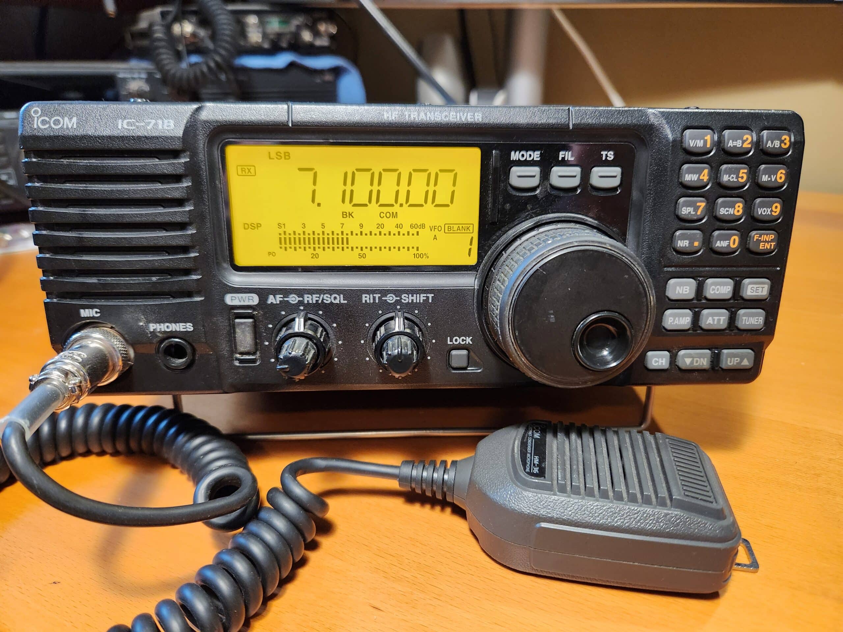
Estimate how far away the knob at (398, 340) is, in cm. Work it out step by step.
Endpoints: (398, 311), (398, 377)
True size ≈ 2.1 cm
Size in the image = 377 − 311 = 66 px
Focal length ≈ 560 px
Distance = focal length × true size ÷ size in the image = 560 × 2.1 ÷ 66 = 17.8 cm
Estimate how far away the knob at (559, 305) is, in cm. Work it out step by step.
Endpoints: (484, 305), (655, 305)
True size ≈ 5.3 cm
Size in the image = 655 − 484 = 171 px
Distance = focal length × true size ÷ size in the image = 560 × 5.3 ÷ 171 = 17.4 cm
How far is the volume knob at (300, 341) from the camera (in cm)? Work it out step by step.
Endpoints: (303, 311), (303, 379)
True size ≈ 2.1 cm
Size in the image = 379 − 311 = 68 px
Distance = focal length × true size ÷ size in the image = 560 × 2.1 ÷ 68 = 17.3 cm
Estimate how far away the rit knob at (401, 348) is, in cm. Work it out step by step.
Endpoints: (398, 311), (398, 377)
True size ≈ 2.1 cm
Size in the image = 377 − 311 = 66 px
Distance = focal length × true size ÷ size in the image = 560 × 2.1 ÷ 66 = 17.8 cm
